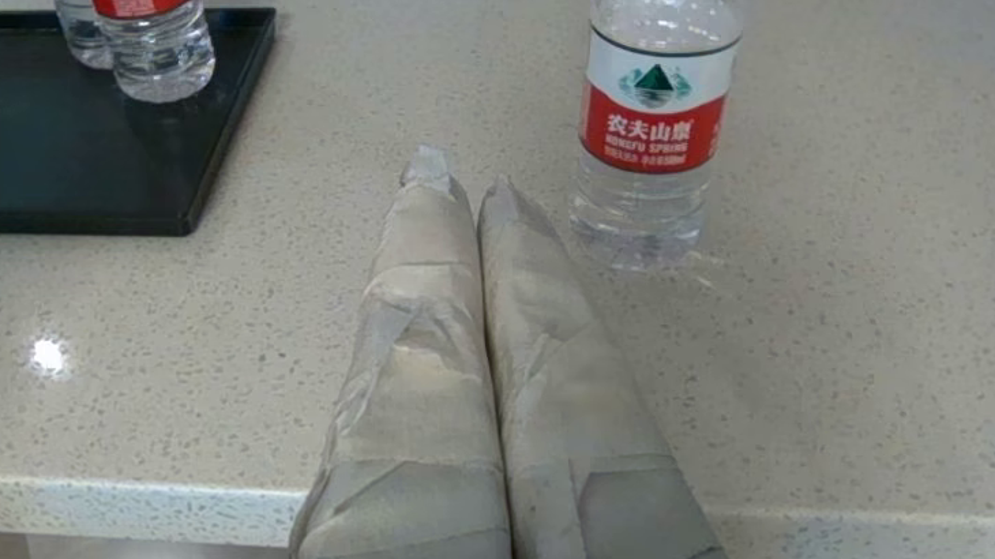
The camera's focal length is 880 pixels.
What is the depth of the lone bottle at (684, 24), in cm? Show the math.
Real span ≈ 5.7 cm
Endpoints: (590, 11), (742, 33)
Span in pixels = √((742 - 590)² + (33 - 11)²) = 154 px
Distance from the camera = focal length × real span / span in pixels = 880 × 5.7 / 154 = 32.6 cm
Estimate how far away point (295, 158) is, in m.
0.480
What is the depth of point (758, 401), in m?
0.336
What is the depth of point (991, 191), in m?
0.430
